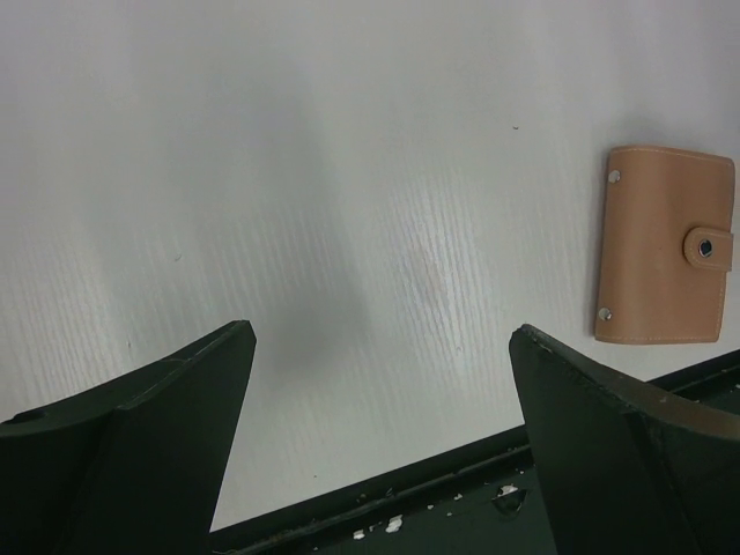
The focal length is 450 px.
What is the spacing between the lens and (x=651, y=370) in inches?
10.40

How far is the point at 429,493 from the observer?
23.3cm

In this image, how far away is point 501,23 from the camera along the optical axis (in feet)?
0.745

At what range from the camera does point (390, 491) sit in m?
0.228

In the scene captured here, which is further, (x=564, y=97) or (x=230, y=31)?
(x=564, y=97)

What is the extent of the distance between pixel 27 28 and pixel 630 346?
328mm

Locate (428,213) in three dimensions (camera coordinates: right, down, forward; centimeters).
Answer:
(2.6, -3.2, 22.3)

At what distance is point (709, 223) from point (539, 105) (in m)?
0.115

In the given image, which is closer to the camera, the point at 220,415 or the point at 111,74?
the point at 220,415

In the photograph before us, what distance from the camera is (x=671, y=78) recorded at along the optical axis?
254 mm

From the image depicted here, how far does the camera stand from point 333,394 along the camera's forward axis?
0.713ft

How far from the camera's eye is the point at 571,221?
9.61 inches

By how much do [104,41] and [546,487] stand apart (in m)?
0.230

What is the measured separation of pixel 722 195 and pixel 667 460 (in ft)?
0.798

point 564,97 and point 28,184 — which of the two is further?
point 564,97

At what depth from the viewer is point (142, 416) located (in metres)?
0.084

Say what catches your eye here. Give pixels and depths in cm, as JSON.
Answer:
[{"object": "card holder", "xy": [665, 245], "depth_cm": 23.8}]

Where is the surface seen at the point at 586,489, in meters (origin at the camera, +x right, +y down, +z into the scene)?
(0.044, 0.045, 0.094)
